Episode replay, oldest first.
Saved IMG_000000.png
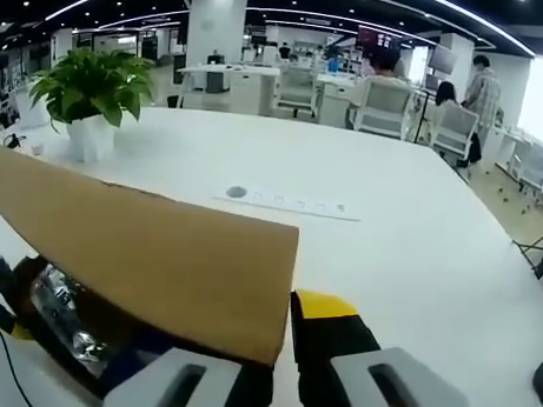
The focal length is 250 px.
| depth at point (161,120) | 0.9 metres |
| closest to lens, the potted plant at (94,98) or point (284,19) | The potted plant at (94,98) |
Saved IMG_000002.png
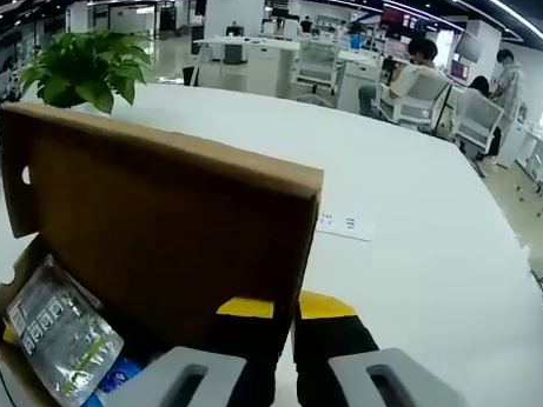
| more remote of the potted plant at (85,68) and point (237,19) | Point (237,19) |
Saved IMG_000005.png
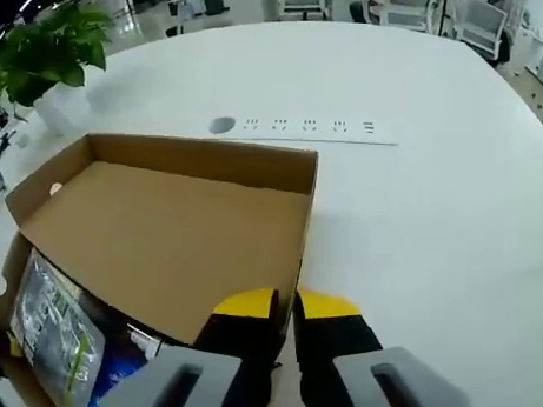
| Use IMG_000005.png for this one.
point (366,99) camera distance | 0.4 metres |
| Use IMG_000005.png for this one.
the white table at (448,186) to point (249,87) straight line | 0.4 metres |
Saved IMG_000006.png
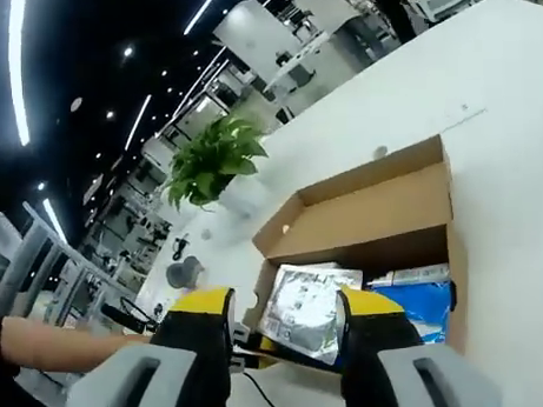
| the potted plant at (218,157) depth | 0.7 metres |
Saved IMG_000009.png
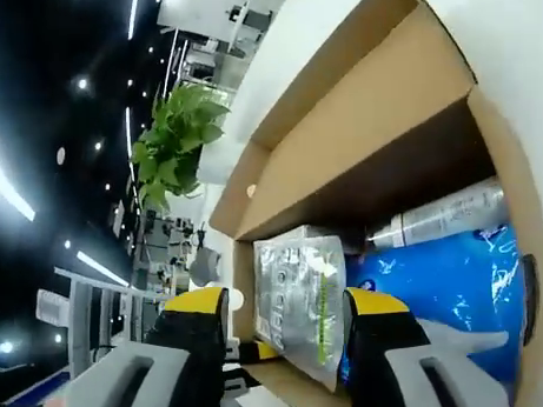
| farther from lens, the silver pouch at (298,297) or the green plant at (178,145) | The green plant |
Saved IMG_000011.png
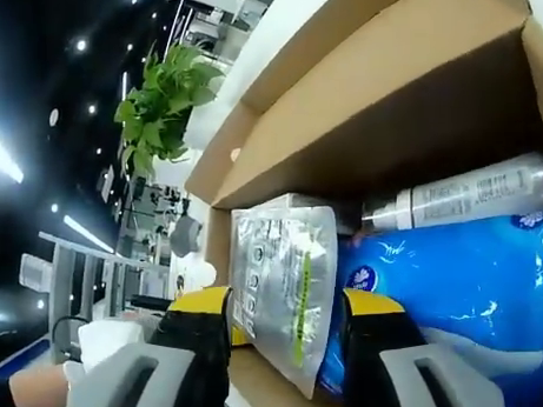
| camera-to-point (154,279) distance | 2.1 metres |
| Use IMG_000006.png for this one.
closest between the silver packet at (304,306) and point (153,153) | The silver packet at (304,306) |
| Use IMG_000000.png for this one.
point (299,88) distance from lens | 2.7 metres |
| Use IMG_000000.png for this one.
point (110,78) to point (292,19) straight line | 5.9 metres |
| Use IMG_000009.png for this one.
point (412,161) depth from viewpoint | 0.1 metres |
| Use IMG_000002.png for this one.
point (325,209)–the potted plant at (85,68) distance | 0.6 metres |
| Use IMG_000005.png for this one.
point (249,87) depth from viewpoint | 0.4 metres |
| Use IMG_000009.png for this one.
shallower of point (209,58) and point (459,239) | Point (459,239) |
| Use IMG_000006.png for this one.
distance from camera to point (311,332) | 0.3 metres |
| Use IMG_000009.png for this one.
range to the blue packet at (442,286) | 0.1 metres |
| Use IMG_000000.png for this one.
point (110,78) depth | 0.4 metres |
